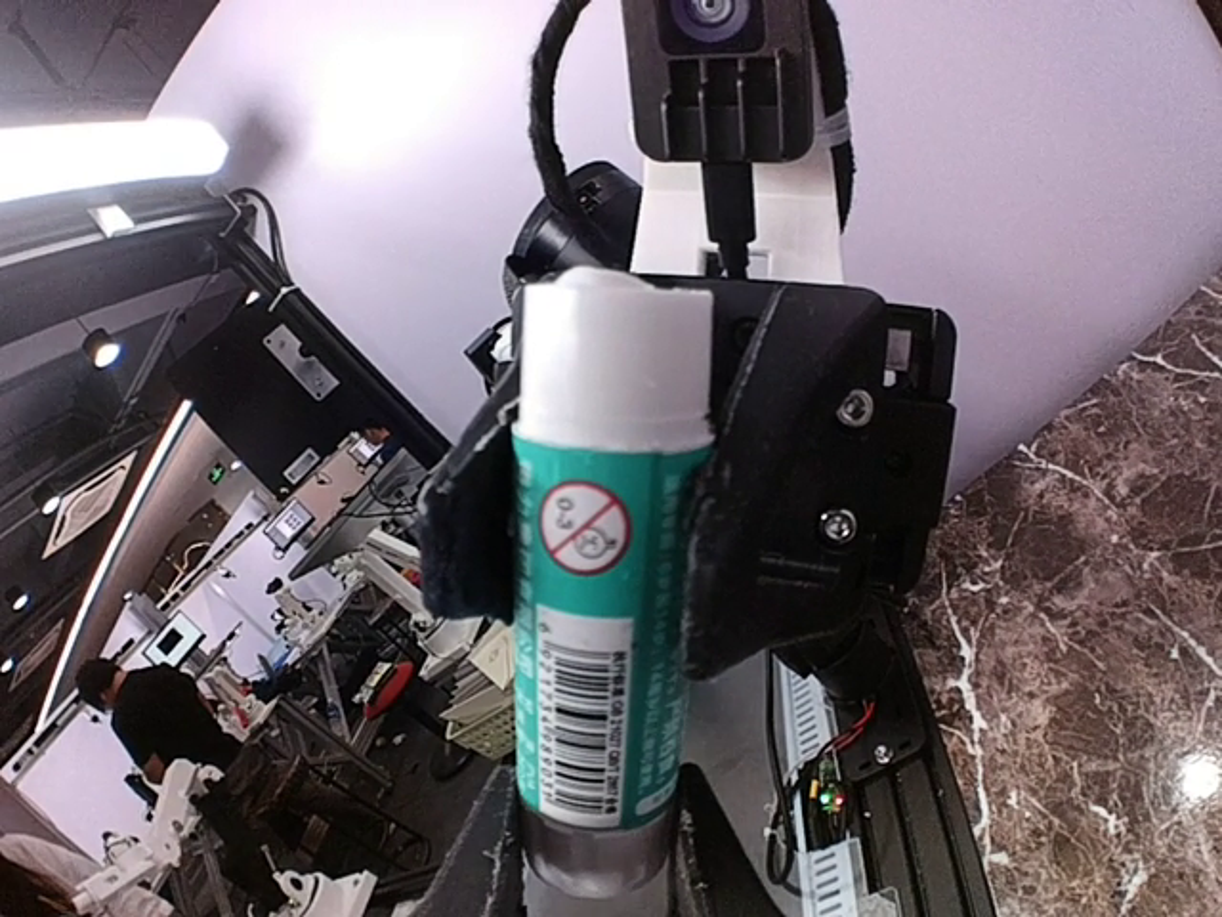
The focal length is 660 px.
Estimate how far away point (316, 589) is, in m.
3.648
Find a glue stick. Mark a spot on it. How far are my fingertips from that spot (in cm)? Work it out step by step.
Where the fingertips would meet: at (595, 792), depth ≈ 9.4 cm
Glue stick: at (613, 434), depth ≈ 6.5 cm
Forward = object depth − fingertip depth = 6.5 − 9.4 = -2.9 cm
Right of the fingertips ≈ 0.2 cm
Down from the fingertips ≈ -5.4 cm
Total distance = √(forward² + right² + down²) = √((-2.9)² + 0.2² + (-5.4)²) = 6.1 cm
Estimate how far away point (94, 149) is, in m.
0.370
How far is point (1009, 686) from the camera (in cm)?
38.8
